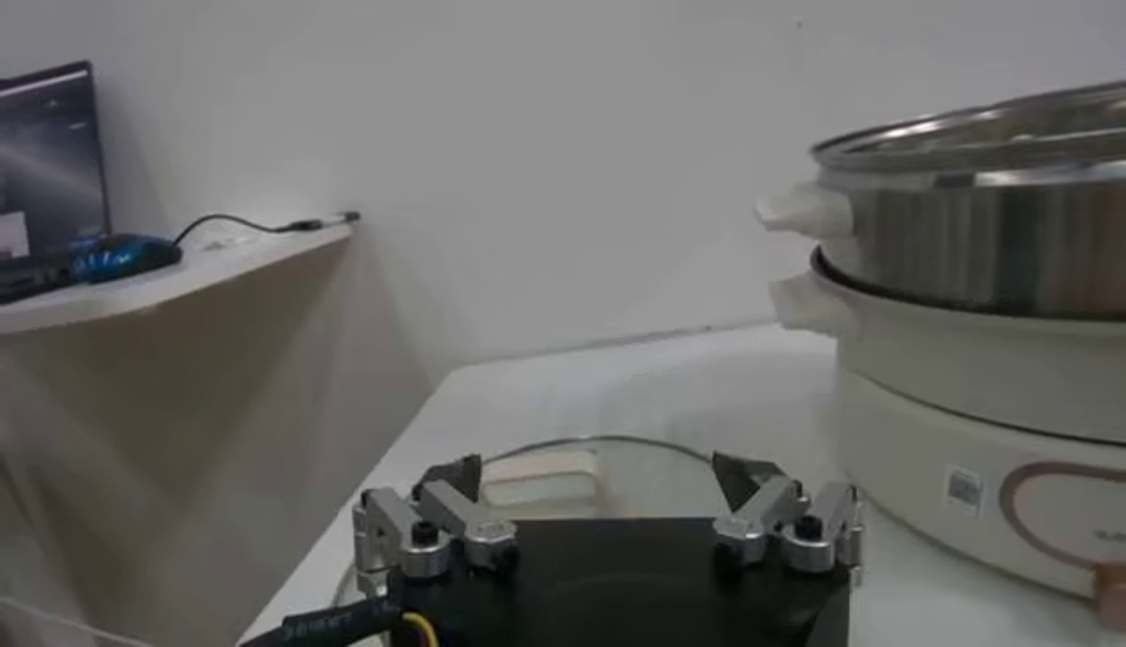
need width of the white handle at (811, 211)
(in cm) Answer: 5.3 centimetres
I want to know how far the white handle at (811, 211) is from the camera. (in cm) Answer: 31.7 centimetres
